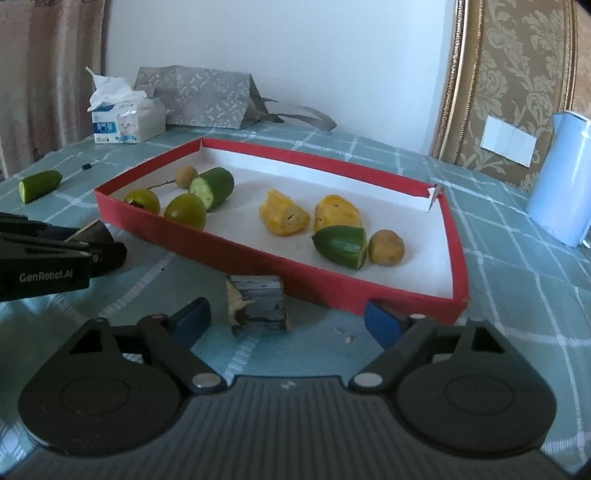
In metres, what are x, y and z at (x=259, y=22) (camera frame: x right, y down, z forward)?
(-0.083, -0.626, 0.637)

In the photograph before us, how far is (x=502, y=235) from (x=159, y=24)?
1138 millimetres

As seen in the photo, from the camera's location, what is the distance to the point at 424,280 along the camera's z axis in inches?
7.88

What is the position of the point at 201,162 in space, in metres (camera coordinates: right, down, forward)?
(-0.117, -0.097, 0.352)

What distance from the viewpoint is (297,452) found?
0.119ft

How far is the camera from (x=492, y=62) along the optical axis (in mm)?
433

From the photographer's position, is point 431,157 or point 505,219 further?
point 431,157

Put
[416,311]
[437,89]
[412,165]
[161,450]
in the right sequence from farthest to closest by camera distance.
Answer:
1. [437,89]
2. [412,165]
3. [416,311]
4. [161,450]

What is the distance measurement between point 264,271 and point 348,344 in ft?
0.23

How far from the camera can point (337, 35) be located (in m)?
0.60

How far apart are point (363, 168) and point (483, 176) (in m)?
0.41

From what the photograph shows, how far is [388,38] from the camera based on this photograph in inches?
22.39

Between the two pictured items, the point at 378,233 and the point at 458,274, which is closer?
the point at 458,274

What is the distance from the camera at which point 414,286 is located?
19.5 cm

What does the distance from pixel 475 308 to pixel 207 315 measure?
0.20m

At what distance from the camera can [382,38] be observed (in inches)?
22.63

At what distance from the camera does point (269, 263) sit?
6.63 inches

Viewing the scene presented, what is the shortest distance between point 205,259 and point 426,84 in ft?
2.42

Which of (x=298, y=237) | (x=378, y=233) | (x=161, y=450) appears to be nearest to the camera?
(x=161, y=450)

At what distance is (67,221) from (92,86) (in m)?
1.04

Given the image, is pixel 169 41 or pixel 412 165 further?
pixel 169 41

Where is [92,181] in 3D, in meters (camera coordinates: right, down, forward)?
(-0.265, -0.072, 0.301)

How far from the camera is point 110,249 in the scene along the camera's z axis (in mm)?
160
